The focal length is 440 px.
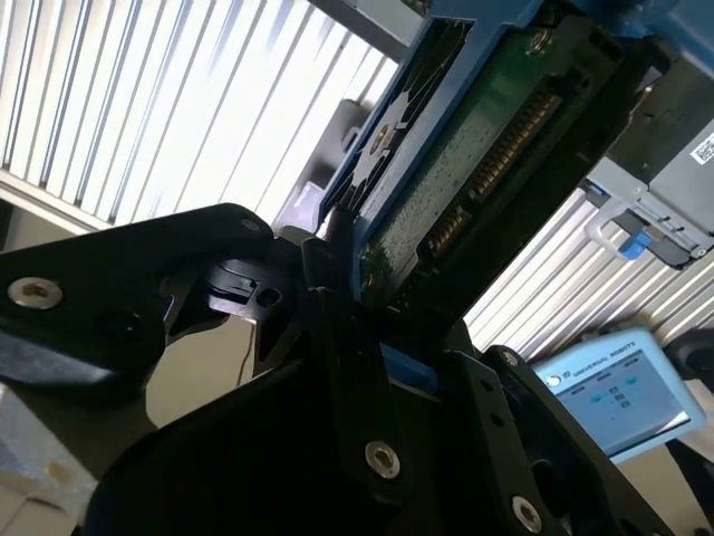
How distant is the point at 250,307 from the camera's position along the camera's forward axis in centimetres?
11.2

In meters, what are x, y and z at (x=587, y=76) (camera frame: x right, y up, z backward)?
(0.044, 0.036, -0.083)

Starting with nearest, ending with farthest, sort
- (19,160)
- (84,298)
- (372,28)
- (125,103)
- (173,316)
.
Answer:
(84,298) → (173,316) → (372,28) → (125,103) → (19,160)

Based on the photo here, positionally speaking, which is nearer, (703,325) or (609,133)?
(609,133)

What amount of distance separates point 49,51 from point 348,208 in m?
0.459

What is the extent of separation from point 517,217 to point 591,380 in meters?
0.549

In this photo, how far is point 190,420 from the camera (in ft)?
0.221

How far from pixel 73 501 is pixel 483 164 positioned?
9.3 centimetres

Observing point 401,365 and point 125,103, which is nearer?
point 401,365

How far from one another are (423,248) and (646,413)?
0.630m

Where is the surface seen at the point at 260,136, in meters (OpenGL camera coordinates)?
(-0.099, 0.136, -0.465)

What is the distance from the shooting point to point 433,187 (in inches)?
4.29

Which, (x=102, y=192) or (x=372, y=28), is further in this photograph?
(x=102, y=192)

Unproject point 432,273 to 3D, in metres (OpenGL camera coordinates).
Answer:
(0.018, -0.002, -0.104)

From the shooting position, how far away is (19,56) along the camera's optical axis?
44.1 centimetres

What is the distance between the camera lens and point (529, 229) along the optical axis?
97mm

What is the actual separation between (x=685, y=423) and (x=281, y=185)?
24.05 inches

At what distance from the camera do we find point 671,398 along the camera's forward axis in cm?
55.9

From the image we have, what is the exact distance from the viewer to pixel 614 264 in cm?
50.2

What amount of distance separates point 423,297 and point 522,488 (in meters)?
0.046

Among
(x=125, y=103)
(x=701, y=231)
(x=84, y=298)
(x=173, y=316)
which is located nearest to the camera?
(x=84, y=298)

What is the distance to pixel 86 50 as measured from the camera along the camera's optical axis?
434 millimetres

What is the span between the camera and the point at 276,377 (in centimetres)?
8.3
